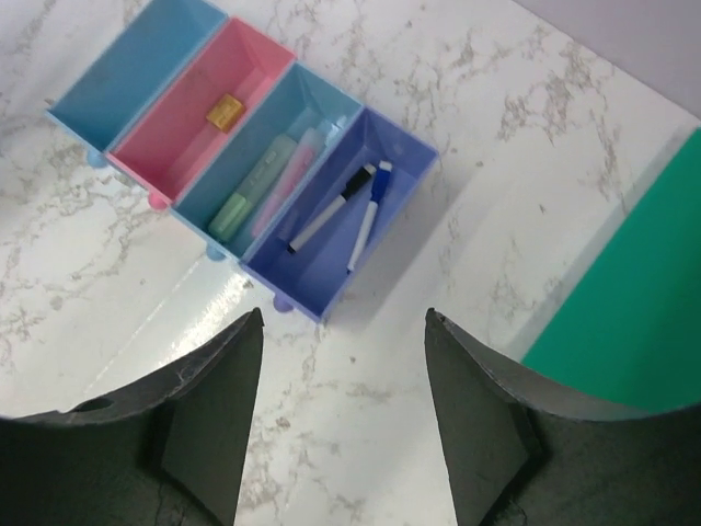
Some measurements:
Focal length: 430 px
1. The spot at (x=108, y=240) — depth?
41.6 centimeters
2. Work out how far the spot at (x=398, y=160) is from the spot at (x=469, y=209).
8.2 centimeters
3. Could you estimate how far the spot at (x=398, y=160) is from the camera?
39.7 centimeters
4. Length of the straight line joining the spot at (x=402, y=382) and the spot at (x=336, y=272)?
11.5 centimeters
5. Work out how far the spot at (x=402, y=385) is from the camera's viewpoint.
37.8 centimeters
6. From the spot at (x=402, y=385), how far is the spot at (x=140, y=258)?
27.4 centimeters
